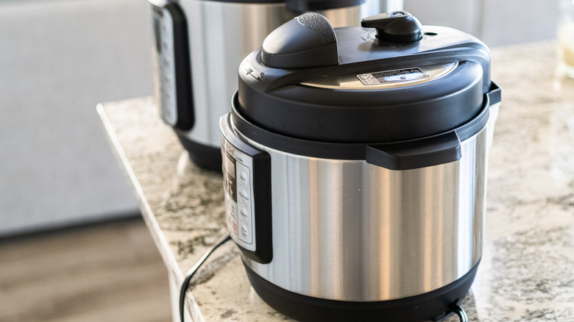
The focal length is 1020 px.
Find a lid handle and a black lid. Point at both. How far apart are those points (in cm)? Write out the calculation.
Lid handle: pixel (301, 43), depth ≈ 101.5 cm
Black lid: pixel (363, 80), depth ≈ 99.6 cm
Gap across the image ≈ 7.1 cm
Depth gap = 101.5 − 99.6 = 1.9 cm
Distance = √(gap across the image² + depth gap²) = √(7.1² + 1.9²) = 7.3 cm
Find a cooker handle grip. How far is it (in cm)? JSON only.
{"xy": [416, 152], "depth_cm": 95.4}
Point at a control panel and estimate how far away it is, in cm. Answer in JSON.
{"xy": [246, 193], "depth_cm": 104.2}
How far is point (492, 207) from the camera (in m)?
1.361
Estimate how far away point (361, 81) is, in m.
0.994
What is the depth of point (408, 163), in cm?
94.7
